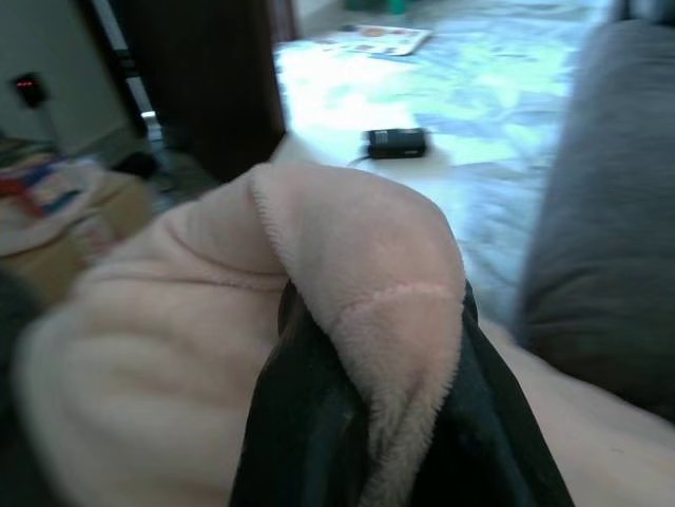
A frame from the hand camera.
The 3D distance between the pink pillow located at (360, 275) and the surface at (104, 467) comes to 8.4 cm.
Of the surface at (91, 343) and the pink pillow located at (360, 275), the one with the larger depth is the surface at (91, 343).
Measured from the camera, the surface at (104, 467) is 10.0 cm away.
